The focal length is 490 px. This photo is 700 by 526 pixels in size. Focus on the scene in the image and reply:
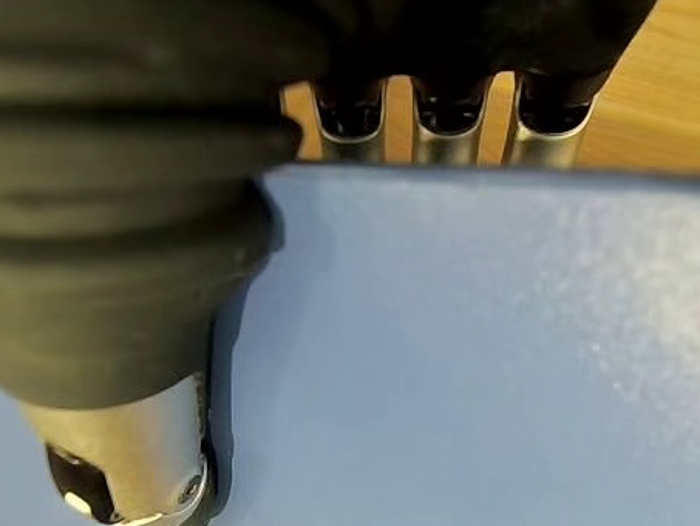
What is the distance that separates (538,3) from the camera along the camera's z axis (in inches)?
2.86

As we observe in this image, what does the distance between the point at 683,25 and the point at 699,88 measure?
0.06 metres

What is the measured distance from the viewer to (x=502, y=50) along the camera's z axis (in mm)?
84

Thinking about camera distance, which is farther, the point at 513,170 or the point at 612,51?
the point at 612,51

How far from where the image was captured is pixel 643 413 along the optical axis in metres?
0.06

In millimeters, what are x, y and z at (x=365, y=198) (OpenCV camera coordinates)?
(2, -9, 69)

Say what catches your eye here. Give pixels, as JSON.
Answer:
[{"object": "folder", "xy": [476, 435]}]

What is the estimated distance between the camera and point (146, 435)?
0.07 metres

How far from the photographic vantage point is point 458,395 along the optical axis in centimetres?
7.1

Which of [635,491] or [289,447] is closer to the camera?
[635,491]

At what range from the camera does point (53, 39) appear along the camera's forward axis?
0.05 metres

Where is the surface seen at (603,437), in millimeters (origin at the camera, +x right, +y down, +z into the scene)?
(34, 23, 65)

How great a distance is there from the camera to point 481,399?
0.07 metres

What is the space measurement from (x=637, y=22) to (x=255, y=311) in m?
0.08

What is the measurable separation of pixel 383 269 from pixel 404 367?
0.02 meters

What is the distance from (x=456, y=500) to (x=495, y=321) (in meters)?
0.03

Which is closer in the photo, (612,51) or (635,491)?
(635,491)

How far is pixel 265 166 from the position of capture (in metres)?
0.07
